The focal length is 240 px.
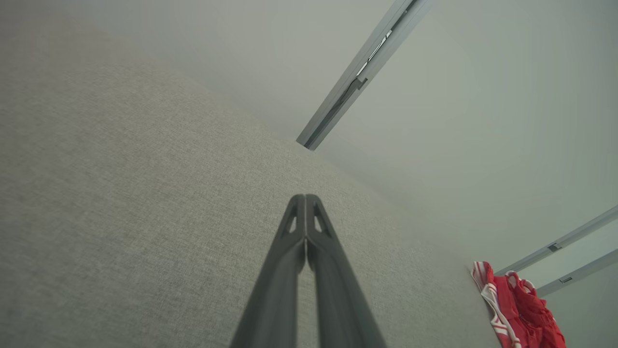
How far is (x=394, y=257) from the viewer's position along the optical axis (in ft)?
1.062

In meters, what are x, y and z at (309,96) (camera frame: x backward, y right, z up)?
(-0.643, 0.004, 0.241)

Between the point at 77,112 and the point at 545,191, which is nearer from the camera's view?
the point at 77,112

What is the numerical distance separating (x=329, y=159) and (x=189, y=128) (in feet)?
1.752

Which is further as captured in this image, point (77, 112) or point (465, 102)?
point (465, 102)

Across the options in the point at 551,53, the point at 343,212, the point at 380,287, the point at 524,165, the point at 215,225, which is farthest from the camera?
the point at 524,165

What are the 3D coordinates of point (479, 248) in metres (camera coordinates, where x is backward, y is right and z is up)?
(-0.928, 0.689, -0.256)

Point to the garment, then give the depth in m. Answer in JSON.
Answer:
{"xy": [524, 309], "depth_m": 0.380}

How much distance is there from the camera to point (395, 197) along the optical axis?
0.822m

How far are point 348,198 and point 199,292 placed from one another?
0.855 feet

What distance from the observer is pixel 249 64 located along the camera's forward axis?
0.599 m

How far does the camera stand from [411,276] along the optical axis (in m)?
0.316

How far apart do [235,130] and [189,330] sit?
247 mm

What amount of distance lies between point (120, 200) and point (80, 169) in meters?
0.038

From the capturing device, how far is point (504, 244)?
2.978 feet

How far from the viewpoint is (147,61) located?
1.062 feet

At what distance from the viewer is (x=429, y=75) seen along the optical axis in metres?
0.603

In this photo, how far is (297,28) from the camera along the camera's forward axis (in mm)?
552
